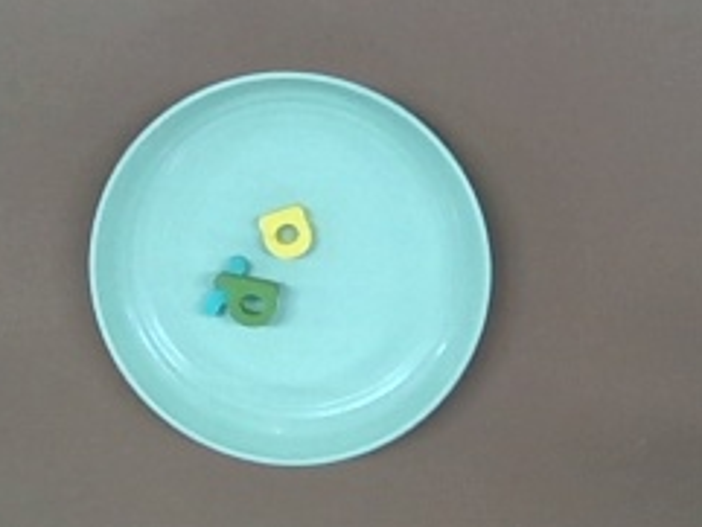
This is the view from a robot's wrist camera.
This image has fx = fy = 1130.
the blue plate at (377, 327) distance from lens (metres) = 0.578
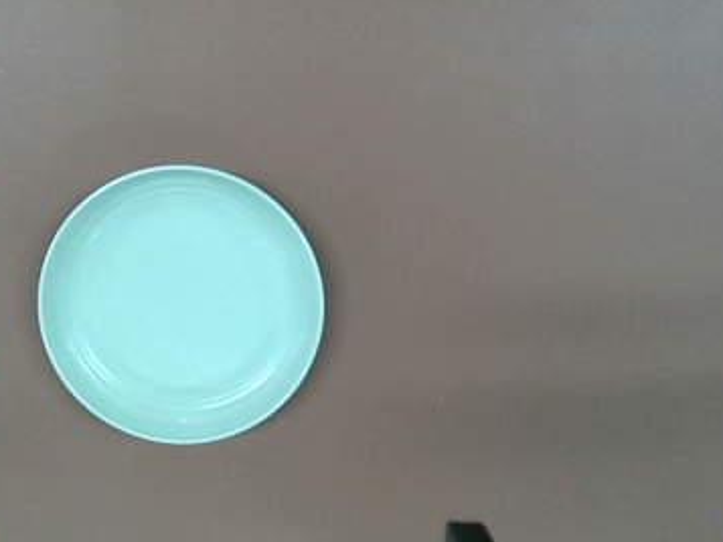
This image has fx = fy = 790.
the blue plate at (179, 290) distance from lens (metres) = 0.564
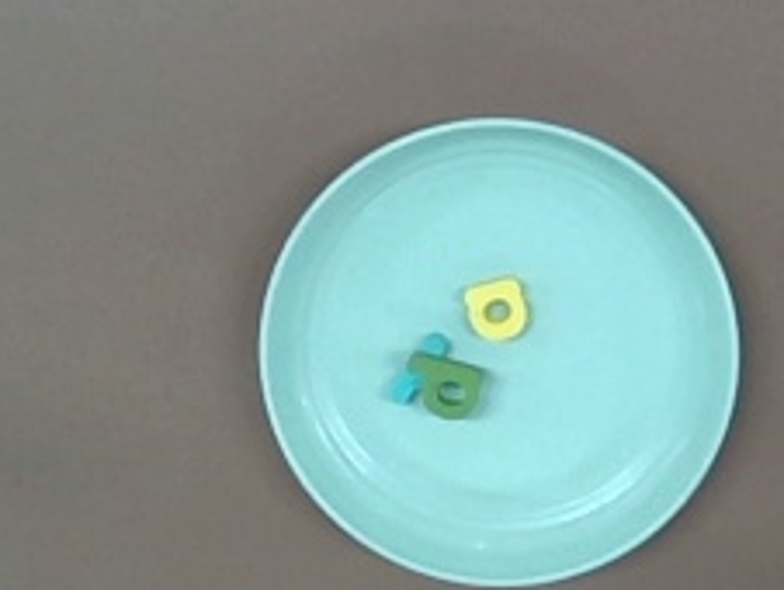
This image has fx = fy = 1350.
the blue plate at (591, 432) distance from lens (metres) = 0.581
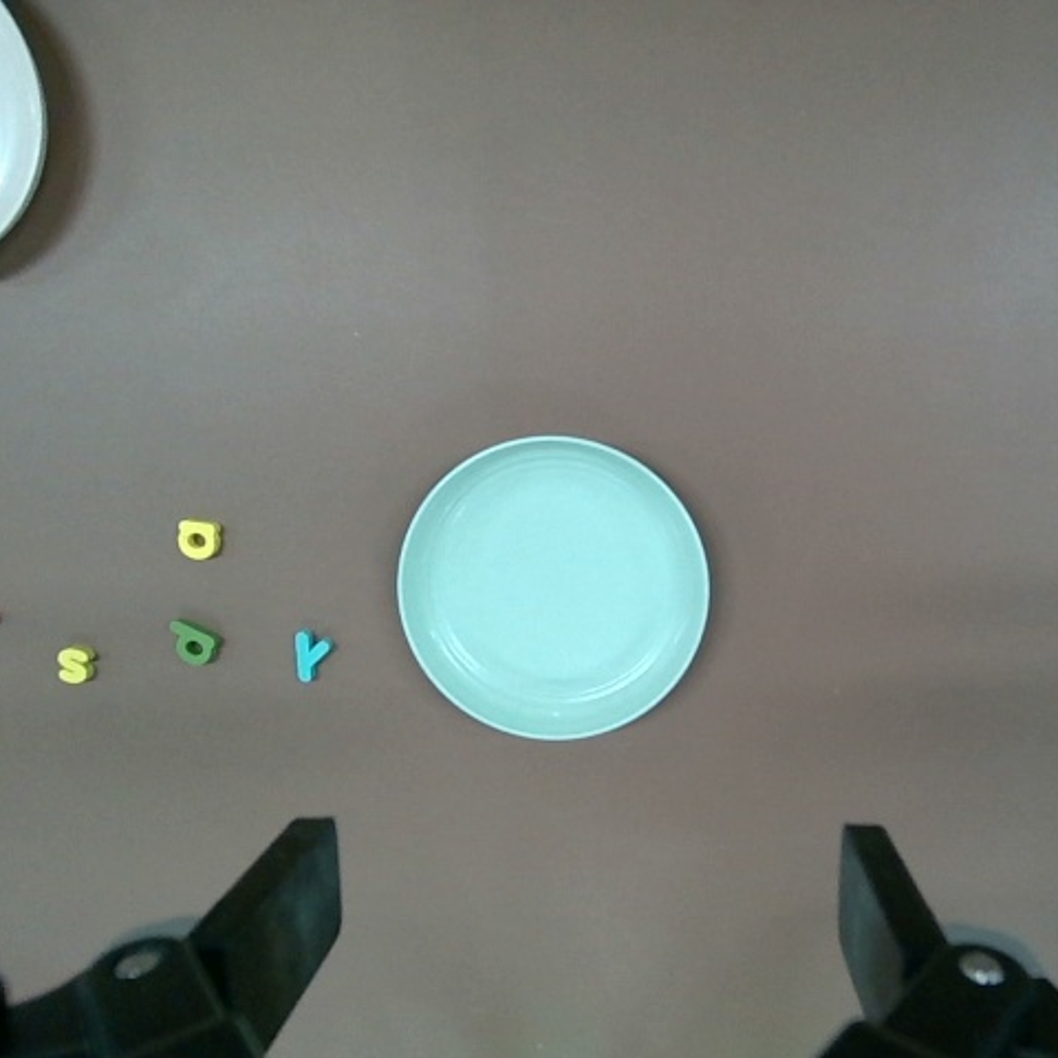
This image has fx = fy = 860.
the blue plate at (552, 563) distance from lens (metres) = 0.563
